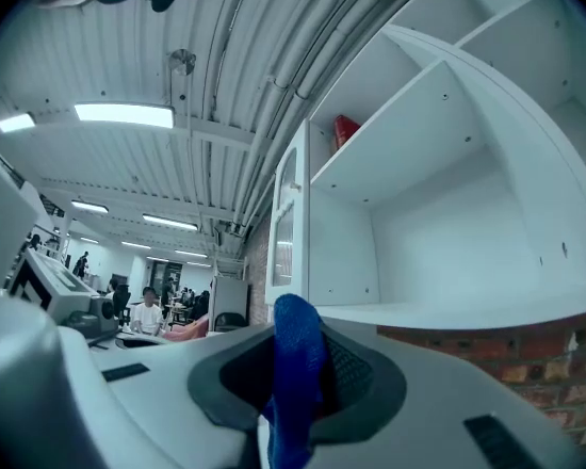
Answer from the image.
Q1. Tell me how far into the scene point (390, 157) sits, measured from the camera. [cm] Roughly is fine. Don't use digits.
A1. Thirty centimetres

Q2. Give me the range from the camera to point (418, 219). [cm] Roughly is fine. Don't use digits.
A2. Thirty-six centimetres

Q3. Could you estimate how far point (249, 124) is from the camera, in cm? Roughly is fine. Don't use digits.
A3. One hundred fifty-two centimetres

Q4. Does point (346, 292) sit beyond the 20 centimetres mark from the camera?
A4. Yes

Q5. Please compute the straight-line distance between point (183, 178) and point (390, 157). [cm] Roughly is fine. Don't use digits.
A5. Two hundred eighty-seven centimetres

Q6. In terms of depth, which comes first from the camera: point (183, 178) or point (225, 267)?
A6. Point (183, 178)

